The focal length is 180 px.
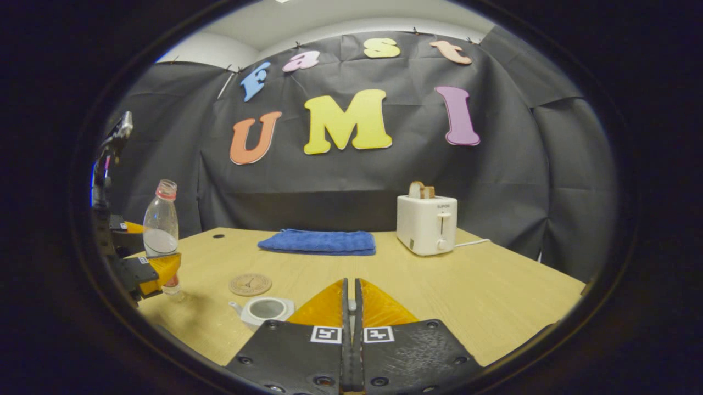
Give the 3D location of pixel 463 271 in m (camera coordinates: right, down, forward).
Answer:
(0.254, 0.145, 0.324)

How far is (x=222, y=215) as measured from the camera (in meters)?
0.86

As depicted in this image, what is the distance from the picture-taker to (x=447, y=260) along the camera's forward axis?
397 mm

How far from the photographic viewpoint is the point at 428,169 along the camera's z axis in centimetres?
62.1

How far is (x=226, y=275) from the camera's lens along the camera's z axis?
0.33 meters

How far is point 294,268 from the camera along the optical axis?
402mm

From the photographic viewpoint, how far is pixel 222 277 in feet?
1.01

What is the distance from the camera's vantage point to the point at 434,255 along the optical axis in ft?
1.46

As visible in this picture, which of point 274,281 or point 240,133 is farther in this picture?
point 240,133

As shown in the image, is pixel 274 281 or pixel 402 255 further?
pixel 402 255

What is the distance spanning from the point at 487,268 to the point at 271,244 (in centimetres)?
60.3

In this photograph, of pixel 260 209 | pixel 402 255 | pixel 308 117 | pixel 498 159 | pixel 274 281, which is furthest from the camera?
pixel 260 209

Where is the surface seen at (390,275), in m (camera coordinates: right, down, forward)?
(0.087, 0.148, 0.358)

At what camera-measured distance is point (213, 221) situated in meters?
0.86

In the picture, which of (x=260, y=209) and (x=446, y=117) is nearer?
(x=446, y=117)

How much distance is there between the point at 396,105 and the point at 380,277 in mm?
707

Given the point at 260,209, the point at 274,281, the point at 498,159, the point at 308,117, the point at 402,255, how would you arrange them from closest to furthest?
the point at 274,281 < the point at 402,255 < the point at 498,159 < the point at 308,117 < the point at 260,209

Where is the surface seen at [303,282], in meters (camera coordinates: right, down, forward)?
(-0.091, 0.156, 0.335)

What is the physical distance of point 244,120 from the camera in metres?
0.75

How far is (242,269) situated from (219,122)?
0.98 m

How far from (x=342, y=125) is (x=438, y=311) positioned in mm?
756

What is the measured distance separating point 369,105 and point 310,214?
0.59m

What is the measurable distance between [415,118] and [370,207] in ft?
1.48
